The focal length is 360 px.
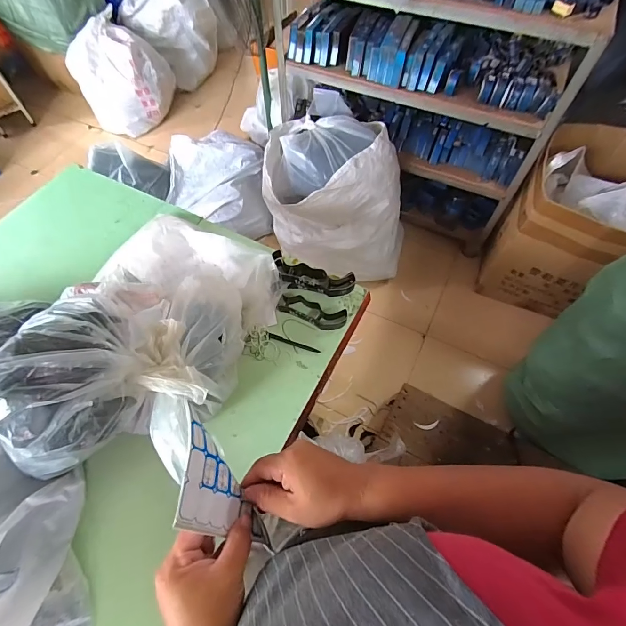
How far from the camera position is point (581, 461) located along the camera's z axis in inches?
47.28

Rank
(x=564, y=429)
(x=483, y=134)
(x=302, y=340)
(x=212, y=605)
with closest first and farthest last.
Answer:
(x=212, y=605)
(x=302, y=340)
(x=564, y=429)
(x=483, y=134)

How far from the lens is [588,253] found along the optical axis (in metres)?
1.23

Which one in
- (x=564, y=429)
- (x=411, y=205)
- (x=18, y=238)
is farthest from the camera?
(x=411, y=205)

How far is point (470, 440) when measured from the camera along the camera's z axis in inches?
51.99

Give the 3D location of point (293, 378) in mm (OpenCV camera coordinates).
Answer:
(-44, 148, 813)

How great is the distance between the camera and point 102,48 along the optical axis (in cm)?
197.8

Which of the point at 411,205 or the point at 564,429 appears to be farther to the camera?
the point at 411,205

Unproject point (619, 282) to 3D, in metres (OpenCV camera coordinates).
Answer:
(0.770, -0.076, 0.909)

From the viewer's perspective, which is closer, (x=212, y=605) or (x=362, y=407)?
(x=212, y=605)

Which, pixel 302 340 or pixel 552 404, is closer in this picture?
pixel 302 340

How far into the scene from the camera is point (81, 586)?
22.60 inches

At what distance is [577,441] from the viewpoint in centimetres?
118.4

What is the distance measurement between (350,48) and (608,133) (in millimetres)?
1007

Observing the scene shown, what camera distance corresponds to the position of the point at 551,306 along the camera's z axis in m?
1.60

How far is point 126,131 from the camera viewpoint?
7.513 feet

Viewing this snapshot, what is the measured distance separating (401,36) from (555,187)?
78.4 cm

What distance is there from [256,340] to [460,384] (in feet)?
3.63

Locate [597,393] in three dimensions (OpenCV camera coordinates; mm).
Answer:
(842, 239, 1070)

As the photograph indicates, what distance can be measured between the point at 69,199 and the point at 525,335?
1.83 meters

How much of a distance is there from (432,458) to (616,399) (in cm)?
57.8

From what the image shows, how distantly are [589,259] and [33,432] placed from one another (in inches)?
61.92

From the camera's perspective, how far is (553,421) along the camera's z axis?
4.079 ft
